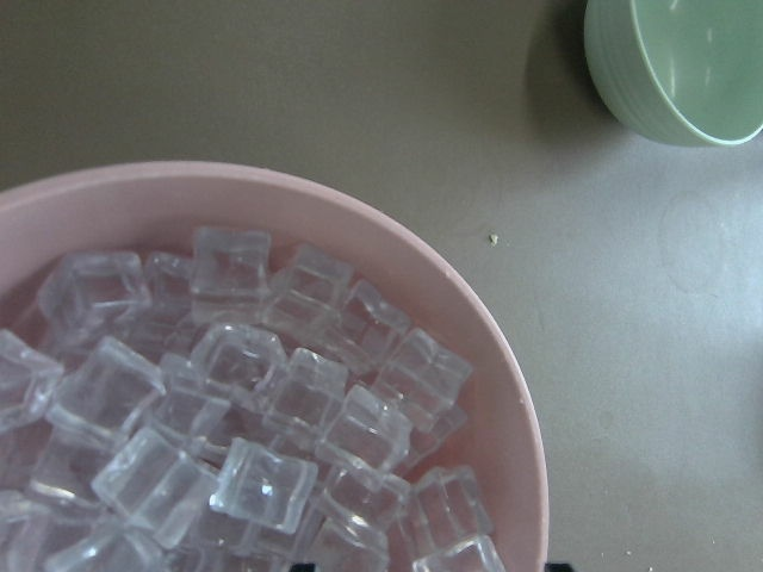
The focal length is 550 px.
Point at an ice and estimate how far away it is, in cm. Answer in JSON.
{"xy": [266, 487], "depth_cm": 16.0}
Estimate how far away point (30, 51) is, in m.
0.197
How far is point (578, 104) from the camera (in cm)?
32.3
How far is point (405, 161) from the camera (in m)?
0.268
